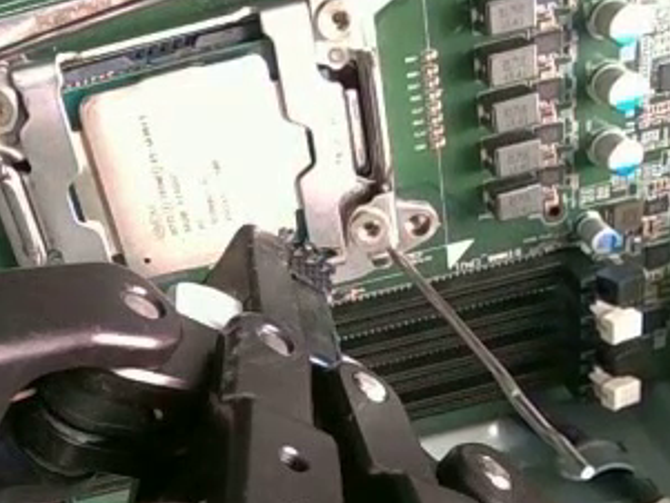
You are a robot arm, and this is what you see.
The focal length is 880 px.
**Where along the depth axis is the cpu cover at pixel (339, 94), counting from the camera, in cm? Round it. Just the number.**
18

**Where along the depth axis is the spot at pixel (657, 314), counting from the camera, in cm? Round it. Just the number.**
24

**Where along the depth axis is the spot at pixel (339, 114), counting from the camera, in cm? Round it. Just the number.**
19

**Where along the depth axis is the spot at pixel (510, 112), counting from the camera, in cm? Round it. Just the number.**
19

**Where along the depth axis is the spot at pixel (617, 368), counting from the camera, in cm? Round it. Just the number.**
22

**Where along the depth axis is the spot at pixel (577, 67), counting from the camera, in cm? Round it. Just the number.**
20

